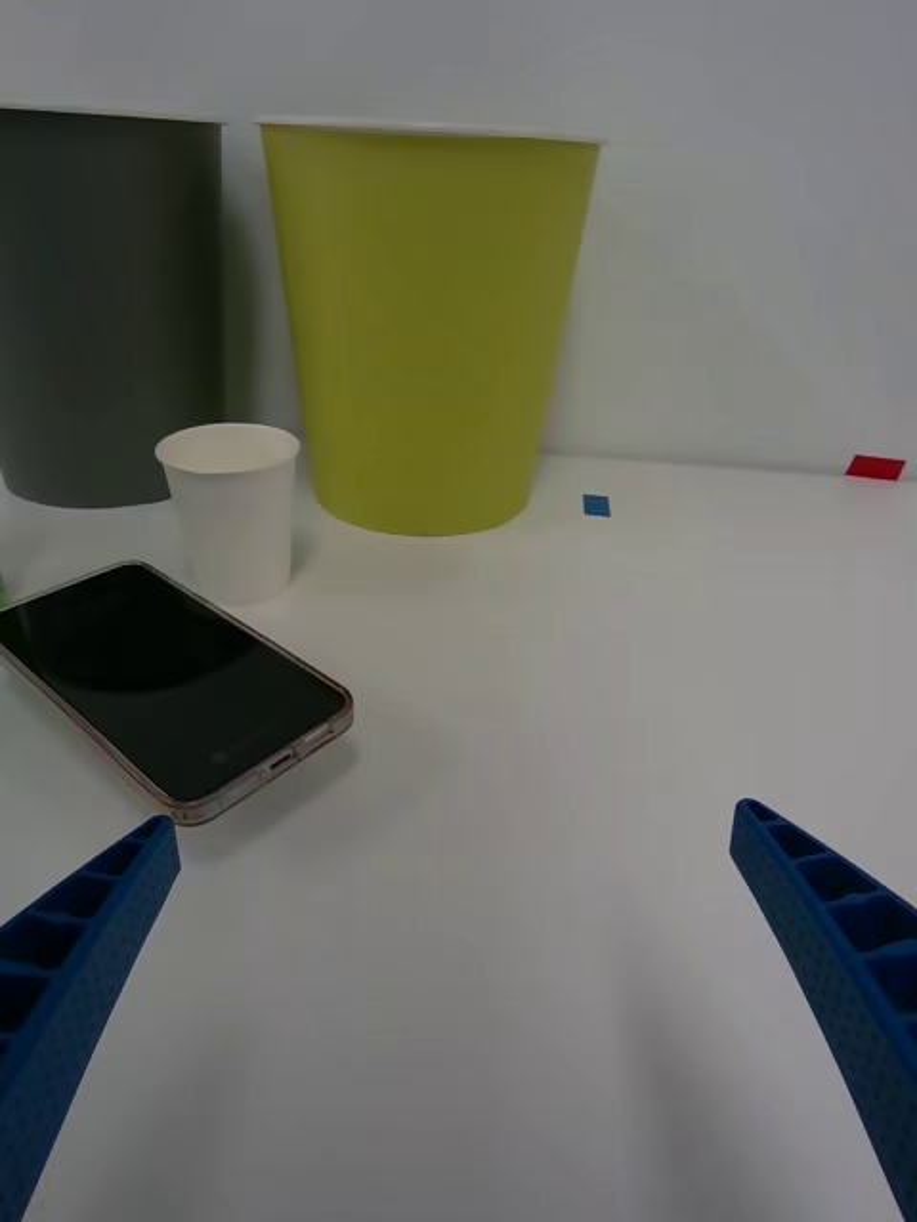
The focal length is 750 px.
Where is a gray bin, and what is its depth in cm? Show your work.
Location: (109, 260)
Edges: (111, 115), (111, 505)
Span in pixels = 505 − 115 = 390 px
Actual span ≈ 22.7 cm
Depth = focal length × actual span / span in pixels = 750 × 22.7 / 390 = 43.7 cm
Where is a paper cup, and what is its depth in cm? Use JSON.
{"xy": [234, 503], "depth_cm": 36.8}
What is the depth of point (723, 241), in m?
0.543
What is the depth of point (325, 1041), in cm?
21.4
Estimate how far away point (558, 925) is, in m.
0.251
